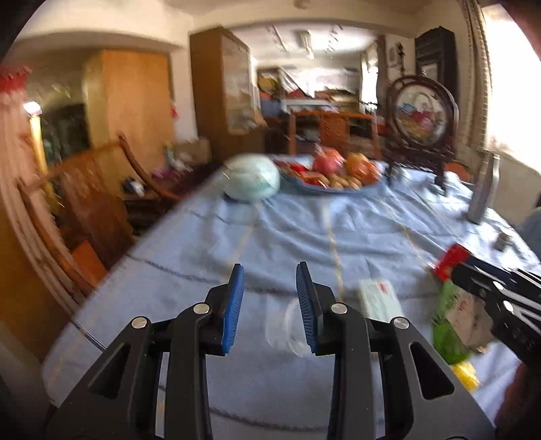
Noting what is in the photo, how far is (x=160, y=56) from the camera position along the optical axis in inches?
63.00

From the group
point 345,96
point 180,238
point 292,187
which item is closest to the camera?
point 180,238

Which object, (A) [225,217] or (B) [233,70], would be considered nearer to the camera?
(A) [225,217]

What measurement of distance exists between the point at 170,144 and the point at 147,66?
1002 mm

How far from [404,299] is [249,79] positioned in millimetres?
3581

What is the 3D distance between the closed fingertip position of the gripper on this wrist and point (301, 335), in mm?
121

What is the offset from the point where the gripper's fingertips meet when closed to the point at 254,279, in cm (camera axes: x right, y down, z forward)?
(-2.3, 5.0, 14.3)

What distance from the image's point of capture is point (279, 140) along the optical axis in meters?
3.774

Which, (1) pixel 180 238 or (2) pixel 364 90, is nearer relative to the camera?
(1) pixel 180 238

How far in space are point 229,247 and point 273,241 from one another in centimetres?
7.6

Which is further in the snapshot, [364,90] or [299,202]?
[364,90]

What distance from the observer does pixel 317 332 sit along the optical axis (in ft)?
0.223

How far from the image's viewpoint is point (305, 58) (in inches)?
153.46

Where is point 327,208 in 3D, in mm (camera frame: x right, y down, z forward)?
(123, -18, 439)

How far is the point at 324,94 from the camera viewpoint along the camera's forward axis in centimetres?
432.9

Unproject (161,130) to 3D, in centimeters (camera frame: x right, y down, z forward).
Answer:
(-124.5, -98.1, 199.7)

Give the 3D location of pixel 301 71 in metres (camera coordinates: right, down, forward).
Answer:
(0.738, -3.530, 4.123)

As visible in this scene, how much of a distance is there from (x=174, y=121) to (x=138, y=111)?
642 millimetres

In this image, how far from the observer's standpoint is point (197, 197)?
505 mm

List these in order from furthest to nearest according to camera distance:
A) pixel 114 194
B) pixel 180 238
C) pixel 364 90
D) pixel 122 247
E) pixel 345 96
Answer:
pixel 345 96
pixel 364 90
pixel 114 194
pixel 122 247
pixel 180 238

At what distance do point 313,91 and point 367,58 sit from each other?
5.407ft

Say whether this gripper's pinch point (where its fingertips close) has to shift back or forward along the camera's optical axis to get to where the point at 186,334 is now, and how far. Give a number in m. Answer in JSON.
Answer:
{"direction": "back", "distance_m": 0.073}

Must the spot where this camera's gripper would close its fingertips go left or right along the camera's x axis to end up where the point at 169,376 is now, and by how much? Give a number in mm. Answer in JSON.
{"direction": "left", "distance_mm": 28}

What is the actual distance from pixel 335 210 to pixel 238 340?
32.8cm

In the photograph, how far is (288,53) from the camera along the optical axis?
3.588 meters

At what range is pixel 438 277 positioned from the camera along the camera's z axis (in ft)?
0.776

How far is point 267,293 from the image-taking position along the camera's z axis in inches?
10.01
